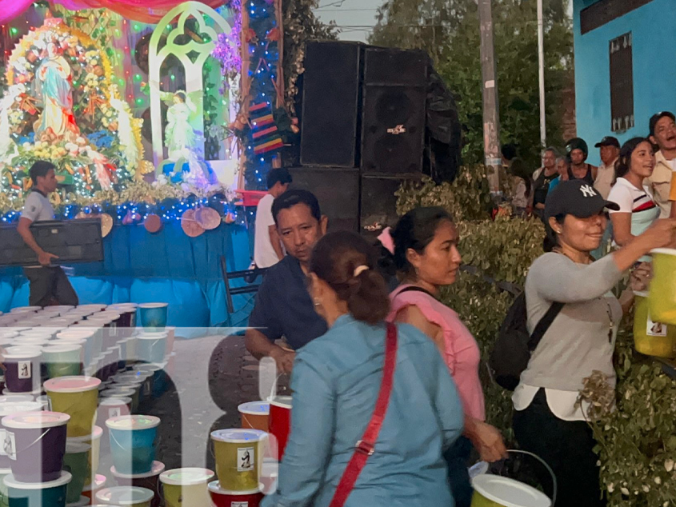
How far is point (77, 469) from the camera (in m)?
4.422
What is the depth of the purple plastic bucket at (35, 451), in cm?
396.5
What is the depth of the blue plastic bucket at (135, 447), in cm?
460.2
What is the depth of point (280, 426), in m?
4.762
